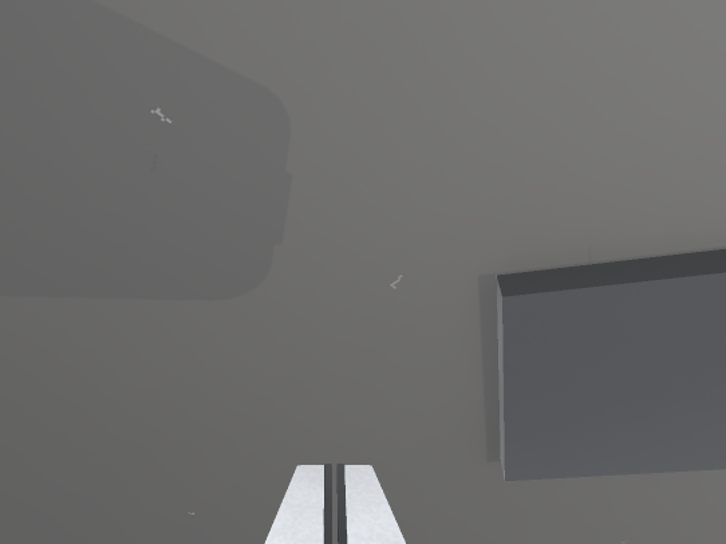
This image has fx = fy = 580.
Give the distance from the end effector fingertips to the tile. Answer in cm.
10.8 centimeters

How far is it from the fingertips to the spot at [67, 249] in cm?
10.2 centimeters

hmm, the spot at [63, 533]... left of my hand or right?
Left

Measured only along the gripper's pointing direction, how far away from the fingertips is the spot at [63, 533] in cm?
12.0 centimeters

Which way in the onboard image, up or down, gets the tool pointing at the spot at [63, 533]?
Down

